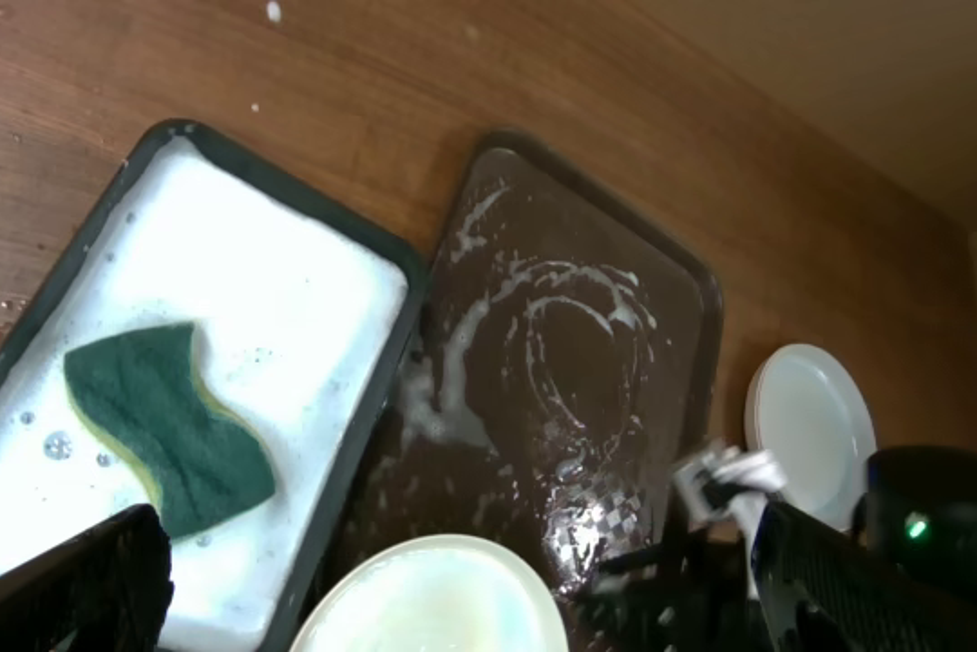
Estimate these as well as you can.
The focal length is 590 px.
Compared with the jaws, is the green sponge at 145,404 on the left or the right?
Looks like left.
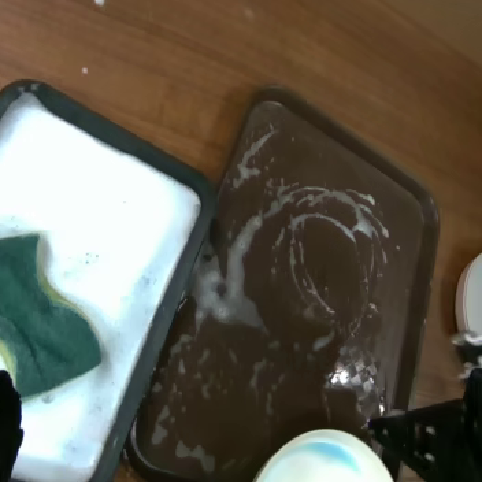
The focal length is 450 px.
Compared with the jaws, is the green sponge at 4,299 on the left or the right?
Looks like left.
